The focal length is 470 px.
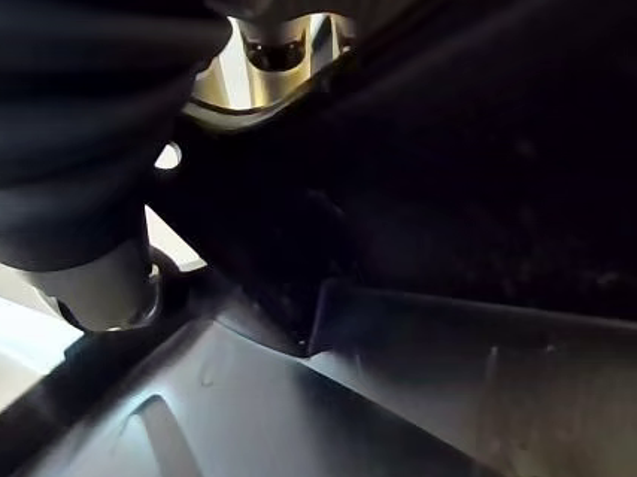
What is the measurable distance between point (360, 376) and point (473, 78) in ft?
0.25

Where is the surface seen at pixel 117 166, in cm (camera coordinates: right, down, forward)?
(-3.3, -1.2, 7.9)

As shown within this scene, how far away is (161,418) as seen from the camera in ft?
0.51

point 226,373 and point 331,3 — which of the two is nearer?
point 331,3

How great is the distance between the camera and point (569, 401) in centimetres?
9.7

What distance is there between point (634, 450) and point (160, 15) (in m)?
0.11

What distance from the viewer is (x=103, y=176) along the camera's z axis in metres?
0.08

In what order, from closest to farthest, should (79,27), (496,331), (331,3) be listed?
1. (79,27)
2. (331,3)
3. (496,331)

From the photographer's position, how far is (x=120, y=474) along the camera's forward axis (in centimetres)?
14.9

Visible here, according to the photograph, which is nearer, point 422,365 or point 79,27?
point 79,27

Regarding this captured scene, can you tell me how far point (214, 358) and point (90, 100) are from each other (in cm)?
11.5

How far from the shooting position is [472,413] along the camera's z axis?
0.10 metres

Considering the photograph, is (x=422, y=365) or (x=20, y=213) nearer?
(x=20, y=213)

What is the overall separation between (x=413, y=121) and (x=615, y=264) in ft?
0.17

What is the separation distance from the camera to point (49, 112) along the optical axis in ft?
0.21

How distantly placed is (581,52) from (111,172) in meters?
0.08

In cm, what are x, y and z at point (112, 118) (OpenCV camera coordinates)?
(-3.0, -1.7, 7.0)

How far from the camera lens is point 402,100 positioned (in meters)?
0.09

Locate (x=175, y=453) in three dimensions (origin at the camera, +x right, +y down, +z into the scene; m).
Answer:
(-0.042, 0.064, 0.142)

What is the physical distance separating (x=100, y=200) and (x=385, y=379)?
7.8 cm

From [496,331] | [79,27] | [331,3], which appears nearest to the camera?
[79,27]

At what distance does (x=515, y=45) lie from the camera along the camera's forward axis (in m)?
0.08

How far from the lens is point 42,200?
7.7 centimetres
